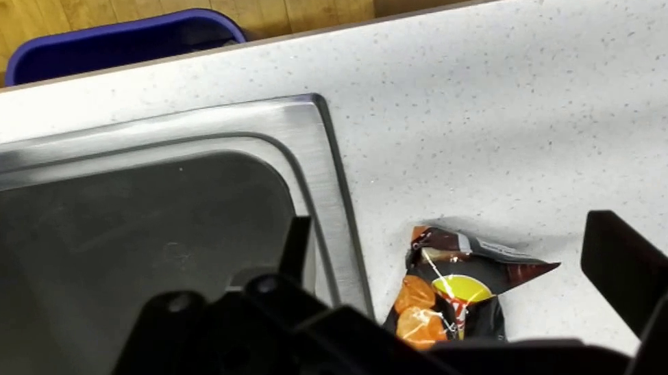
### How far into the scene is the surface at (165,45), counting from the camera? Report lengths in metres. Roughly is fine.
I'd say 0.75 m.

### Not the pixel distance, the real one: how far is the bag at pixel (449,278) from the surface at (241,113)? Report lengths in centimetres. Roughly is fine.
20 cm or so.

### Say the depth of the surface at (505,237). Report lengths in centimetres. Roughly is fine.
Depth: 43 cm.

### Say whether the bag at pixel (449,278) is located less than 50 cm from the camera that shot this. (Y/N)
Y

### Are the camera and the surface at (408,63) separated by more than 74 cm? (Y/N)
N

